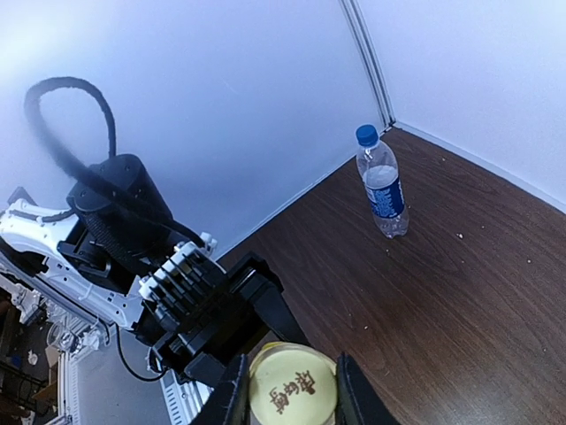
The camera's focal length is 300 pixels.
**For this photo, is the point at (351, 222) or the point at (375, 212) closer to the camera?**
point at (375, 212)

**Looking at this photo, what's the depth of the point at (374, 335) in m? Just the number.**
0.441

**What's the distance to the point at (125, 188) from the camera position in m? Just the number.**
0.173

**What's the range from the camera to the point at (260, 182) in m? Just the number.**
0.732

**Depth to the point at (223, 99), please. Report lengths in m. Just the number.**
0.594

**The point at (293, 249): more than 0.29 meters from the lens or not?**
yes

